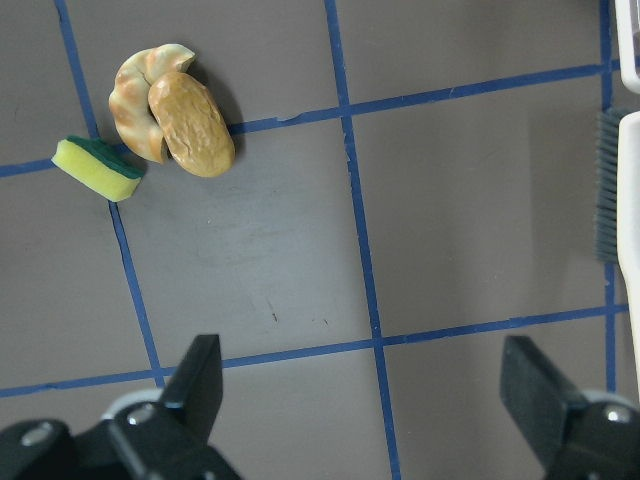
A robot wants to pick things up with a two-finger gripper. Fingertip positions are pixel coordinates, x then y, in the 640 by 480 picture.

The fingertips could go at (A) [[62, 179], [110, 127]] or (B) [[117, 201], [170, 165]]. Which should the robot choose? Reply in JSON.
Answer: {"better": "A", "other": "slips"}

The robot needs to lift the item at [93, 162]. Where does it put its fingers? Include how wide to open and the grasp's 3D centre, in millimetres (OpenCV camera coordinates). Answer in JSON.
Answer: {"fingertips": [[84, 189], [119, 147]], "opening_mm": 51, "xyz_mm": [-200, -64, 416]}

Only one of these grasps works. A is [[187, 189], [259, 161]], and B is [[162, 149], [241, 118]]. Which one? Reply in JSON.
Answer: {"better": "B", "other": "slips"}

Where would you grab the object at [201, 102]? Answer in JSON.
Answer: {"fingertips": [[163, 141], [235, 109]]}

